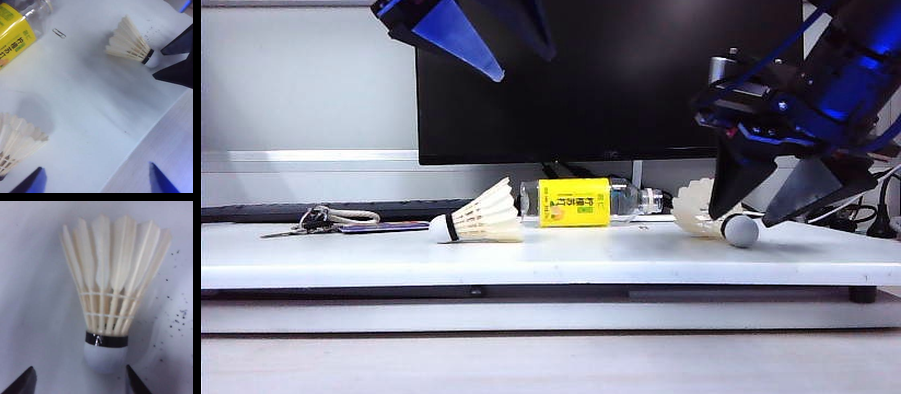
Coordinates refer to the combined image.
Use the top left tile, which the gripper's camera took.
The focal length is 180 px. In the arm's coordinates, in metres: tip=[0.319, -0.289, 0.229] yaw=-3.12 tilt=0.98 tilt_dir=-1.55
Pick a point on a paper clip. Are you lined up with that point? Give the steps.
Paper clip: pixel (58, 32)
Going straight down, the gripper lands at: (104, 182)
Gap right in the image ~ -0.090 m
Gap up in the image ~ 0.235 m
Image right, in the arm's axes = (cos(yaw), sin(yaw)) = (cos(-3.12), sin(-3.12)) = (-1.000, -0.022)
Image up, in the arm's axes = (-sin(yaw), cos(yaw)) = (0.022, -1.000)
Move = gap right * image right + gap up * image up = -0.090 * (-1.000, -0.022) + 0.235 * (0.022, -1.000) = (0.095, -0.233) m
Target = tip + move = (0.319, -0.289) + (0.095, -0.233) = (0.414, -0.522) m
Length of the move = sqrt(0.095**2 + (-0.233)**2) = 0.252 m
Lined up (within 0.02 m)? 0.252 >= 0.02, so no
